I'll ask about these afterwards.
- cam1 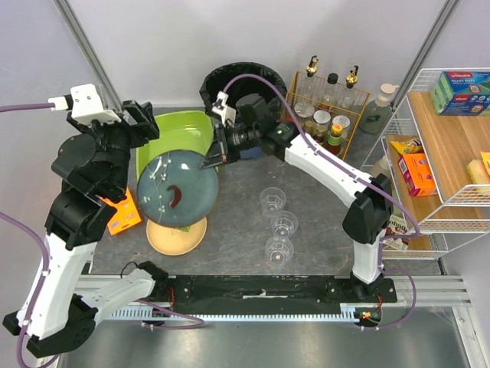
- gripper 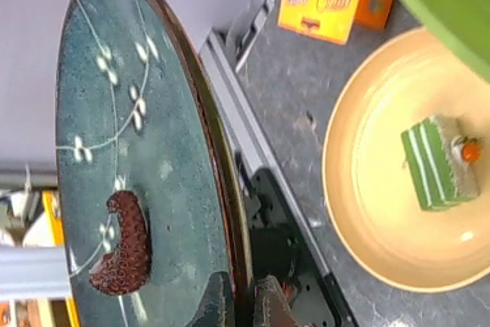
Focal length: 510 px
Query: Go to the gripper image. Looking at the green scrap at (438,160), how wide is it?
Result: 1.4 inches
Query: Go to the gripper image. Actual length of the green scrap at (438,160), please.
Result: 2.6 inches
